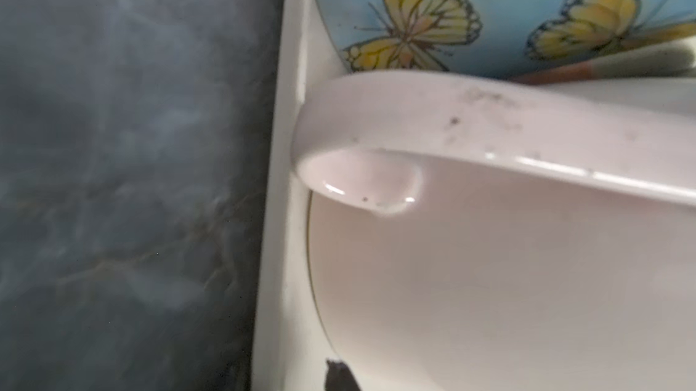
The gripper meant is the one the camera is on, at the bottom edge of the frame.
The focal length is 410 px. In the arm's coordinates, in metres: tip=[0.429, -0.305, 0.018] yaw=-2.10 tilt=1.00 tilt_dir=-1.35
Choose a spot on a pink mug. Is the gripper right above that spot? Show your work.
Pink mug: at (597, 281)
Where the gripper would land: (280, 383)
Offset right in the picture ≈ 0.012 m
Offset up in the picture ≈ 0.025 m
Picture right, in the arm's axes = (cos(yaw), sin(yaw)) = (cos(-2.10), sin(-2.10)) = (-0.505, -0.863)
Picture up, in the arm's axes = (-sin(yaw), cos(yaw)) = (0.863, -0.505)
Move = offset right × picture right + offset up × picture up = 0.012 × (-0.505, -0.863) + 0.025 × (0.863, -0.505) = (0.016, -0.023) m
New position = tip + move = (0.429, -0.305) + (0.016, -0.023) = (0.445, -0.328) m
Distance to move = √(0.016² + (-0.023)²) = 0.028 m
Lined up (within 0.02 m)? 0.028 ≥ 0.02, so no
